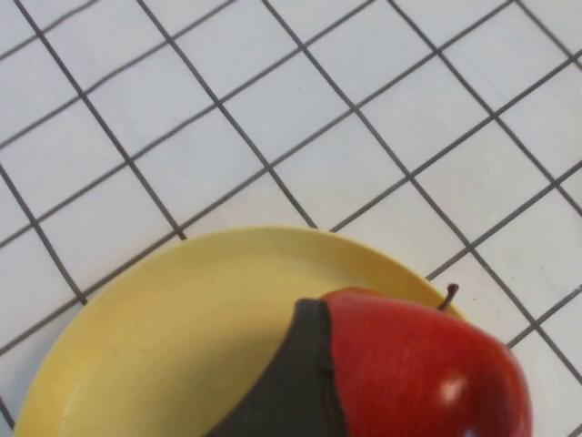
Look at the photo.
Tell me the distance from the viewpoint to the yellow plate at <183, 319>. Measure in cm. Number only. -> 22.5
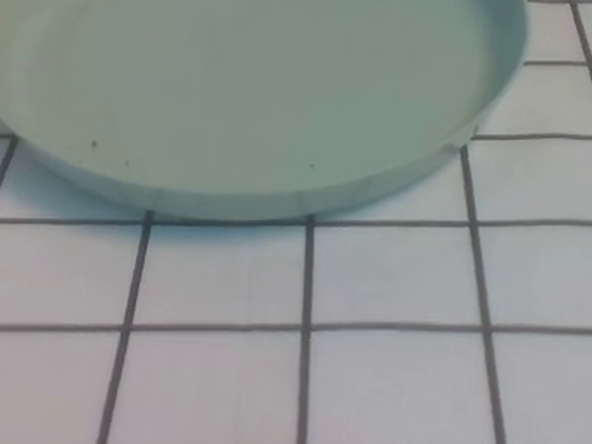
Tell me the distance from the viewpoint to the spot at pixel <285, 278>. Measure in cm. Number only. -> 31.1
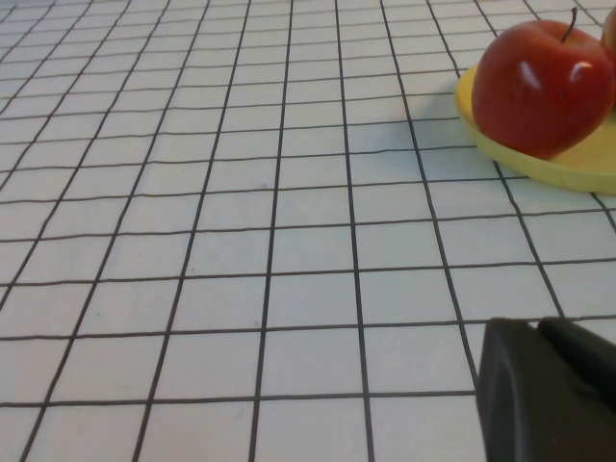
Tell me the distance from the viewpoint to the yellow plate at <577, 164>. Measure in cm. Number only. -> 37.2
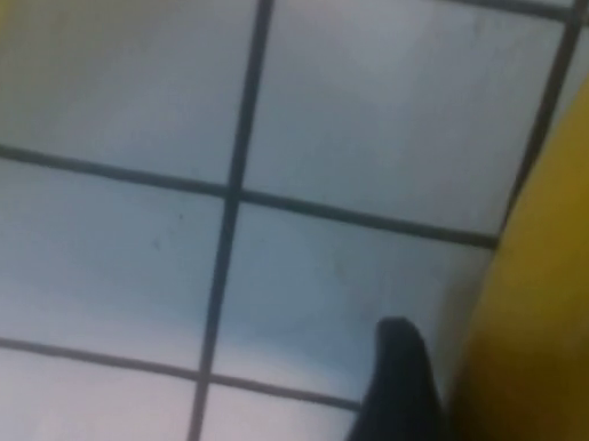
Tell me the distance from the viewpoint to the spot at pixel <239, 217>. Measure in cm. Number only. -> 13.5
